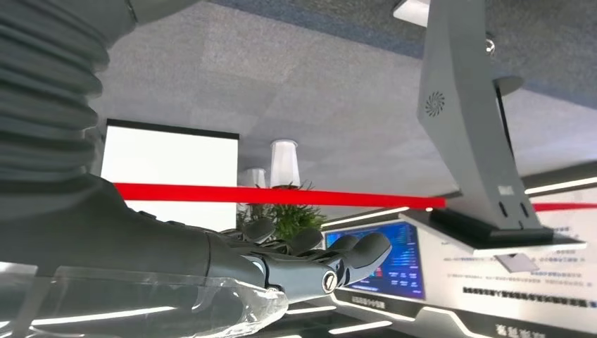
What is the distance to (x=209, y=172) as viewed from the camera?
290.0 cm

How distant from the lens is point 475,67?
3.857ft

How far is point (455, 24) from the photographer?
1.186 metres

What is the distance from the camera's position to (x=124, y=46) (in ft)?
5.581

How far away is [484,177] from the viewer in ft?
3.320

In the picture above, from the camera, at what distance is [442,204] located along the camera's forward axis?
1.165 m

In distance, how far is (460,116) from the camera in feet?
3.564

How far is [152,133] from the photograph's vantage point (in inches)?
107.46
